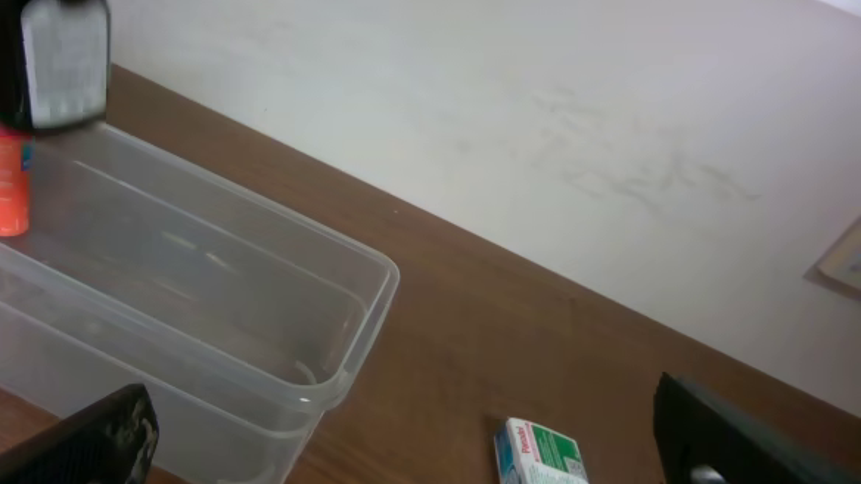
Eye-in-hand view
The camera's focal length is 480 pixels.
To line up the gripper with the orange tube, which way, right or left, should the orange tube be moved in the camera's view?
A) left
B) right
B
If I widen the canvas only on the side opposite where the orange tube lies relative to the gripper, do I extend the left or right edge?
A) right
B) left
A
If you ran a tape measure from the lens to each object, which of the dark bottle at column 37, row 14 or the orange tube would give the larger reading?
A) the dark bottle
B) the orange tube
B
